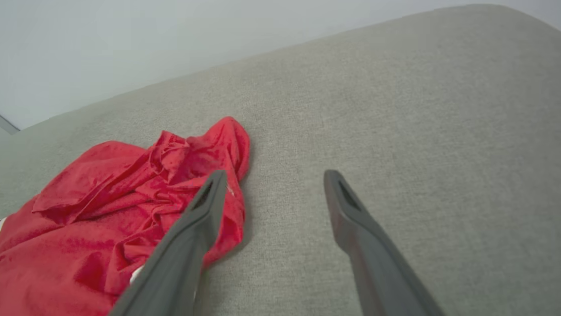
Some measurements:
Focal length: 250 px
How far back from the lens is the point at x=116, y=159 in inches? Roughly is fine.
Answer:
10 inches
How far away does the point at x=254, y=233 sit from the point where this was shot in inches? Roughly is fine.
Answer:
8 inches
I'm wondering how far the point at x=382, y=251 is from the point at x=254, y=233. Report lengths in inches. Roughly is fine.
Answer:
6 inches
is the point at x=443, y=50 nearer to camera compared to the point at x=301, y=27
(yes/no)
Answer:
yes
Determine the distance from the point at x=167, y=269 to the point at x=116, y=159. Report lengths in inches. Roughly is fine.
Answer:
10 inches
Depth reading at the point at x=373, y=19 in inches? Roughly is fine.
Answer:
22 inches
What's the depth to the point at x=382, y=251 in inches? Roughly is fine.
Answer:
3 inches
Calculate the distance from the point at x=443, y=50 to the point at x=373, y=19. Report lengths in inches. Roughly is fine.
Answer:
12 inches
